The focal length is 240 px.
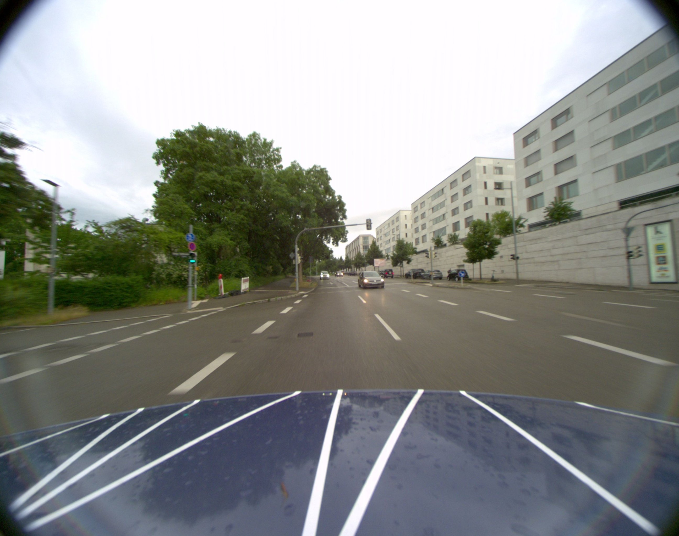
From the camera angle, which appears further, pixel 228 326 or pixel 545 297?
pixel 545 297

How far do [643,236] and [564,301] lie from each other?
16.8 meters

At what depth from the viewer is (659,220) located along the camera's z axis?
17.8 metres

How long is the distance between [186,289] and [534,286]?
27.3m

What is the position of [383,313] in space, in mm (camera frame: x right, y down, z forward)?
(1552, 1550, 8609)

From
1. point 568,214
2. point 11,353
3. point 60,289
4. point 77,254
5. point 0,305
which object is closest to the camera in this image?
point 11,353

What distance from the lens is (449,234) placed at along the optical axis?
44.5m

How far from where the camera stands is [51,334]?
26.1 feet

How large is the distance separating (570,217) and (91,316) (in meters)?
39.5

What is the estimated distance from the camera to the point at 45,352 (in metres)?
5.68

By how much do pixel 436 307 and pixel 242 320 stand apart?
24.7 feet

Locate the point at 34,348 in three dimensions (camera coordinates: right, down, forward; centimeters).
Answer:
(-787, 199, 613)

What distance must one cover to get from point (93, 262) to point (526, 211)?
150 feet

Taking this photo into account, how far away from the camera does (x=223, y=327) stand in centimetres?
773

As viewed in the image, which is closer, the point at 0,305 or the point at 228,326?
the point at 228,326

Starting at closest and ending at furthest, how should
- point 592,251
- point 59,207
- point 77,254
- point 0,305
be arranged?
point 0,305, point 59,207, point 77,254, point 592,251

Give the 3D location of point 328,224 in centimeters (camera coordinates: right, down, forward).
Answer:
(-159, -597, 3080)

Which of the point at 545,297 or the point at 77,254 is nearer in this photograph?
the point at 545,297

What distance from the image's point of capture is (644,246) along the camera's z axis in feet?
61.1

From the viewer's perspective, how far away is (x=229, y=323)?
27.0ft

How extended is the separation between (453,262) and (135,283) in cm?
4276

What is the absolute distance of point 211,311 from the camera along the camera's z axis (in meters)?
11.6

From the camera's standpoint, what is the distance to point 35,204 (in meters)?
10.6
